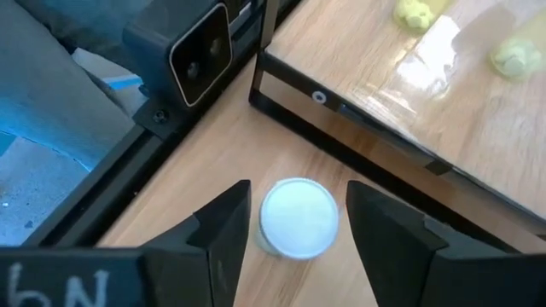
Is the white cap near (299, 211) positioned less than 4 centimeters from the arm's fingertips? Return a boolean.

true

